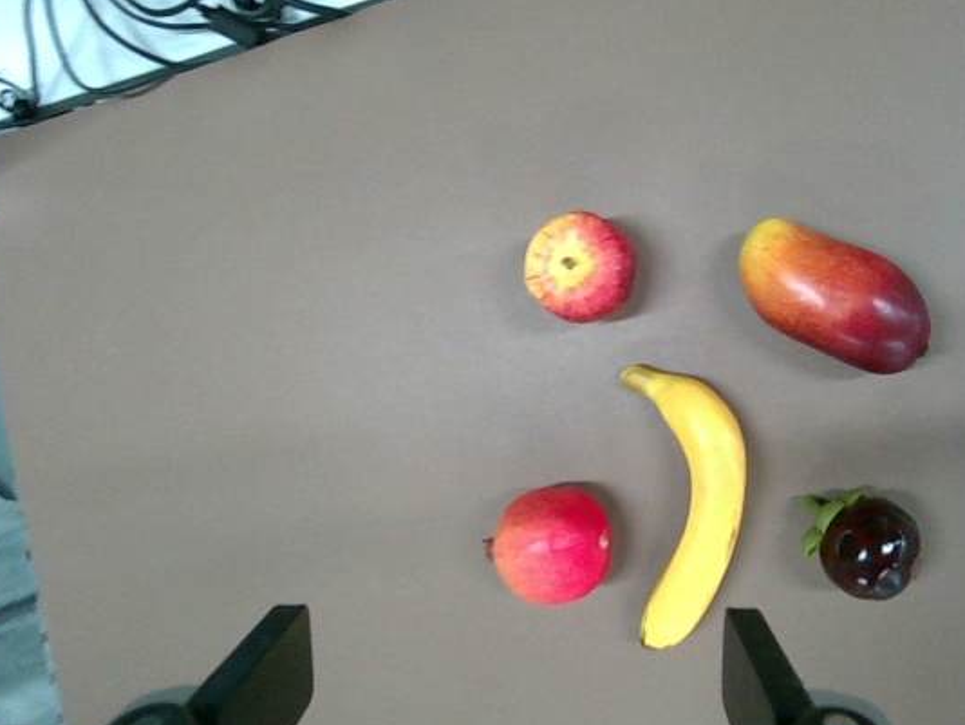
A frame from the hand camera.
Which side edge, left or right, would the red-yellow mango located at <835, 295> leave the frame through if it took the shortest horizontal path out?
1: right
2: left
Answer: 1
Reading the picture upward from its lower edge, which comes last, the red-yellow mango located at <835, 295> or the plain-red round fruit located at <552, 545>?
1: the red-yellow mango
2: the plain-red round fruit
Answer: 1
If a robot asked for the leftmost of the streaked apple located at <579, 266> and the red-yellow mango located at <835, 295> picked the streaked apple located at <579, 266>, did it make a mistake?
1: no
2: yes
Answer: 1
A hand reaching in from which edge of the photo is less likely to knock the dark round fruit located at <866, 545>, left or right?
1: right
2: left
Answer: 2
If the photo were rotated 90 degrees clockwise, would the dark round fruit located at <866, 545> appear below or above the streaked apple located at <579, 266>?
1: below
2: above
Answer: 1
